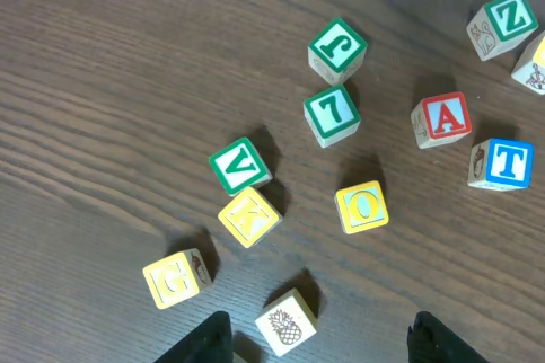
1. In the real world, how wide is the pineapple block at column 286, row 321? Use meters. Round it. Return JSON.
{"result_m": 0.03}
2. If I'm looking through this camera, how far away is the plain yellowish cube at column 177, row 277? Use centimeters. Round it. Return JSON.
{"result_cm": 24}
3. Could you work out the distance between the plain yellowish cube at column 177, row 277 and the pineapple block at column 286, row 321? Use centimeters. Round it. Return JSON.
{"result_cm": 8}
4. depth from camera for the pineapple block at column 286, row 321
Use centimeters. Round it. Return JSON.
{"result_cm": 24}
